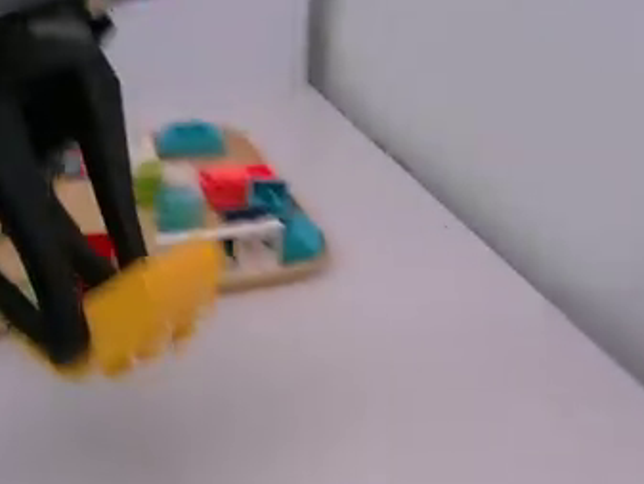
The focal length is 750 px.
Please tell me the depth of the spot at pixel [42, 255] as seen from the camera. Estimated at 7.9 inches.
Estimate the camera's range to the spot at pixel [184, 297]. Somewhere near 8.1 inches.
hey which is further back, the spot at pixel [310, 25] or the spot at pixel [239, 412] The more distant is the spot at pixel [310, 25].
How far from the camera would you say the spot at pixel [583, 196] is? Somewhere near 21.4 inches.
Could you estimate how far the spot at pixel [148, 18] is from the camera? Roughly 31.3 inches.
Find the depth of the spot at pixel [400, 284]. That's 22.2 inches.
